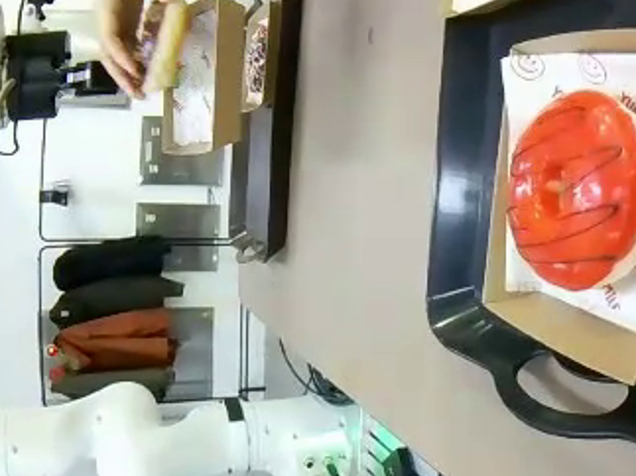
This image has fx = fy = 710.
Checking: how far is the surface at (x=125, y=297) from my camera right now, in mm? About 4373 millimetres.
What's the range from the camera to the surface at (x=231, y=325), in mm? About 4631 millimetres.
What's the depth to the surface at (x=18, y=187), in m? About 4.292 metres.
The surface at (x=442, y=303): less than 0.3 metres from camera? Nope.
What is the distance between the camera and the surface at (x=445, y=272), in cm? About 46.5 centimetres.
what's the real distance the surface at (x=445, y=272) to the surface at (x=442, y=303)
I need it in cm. About 2.1 centimetres.
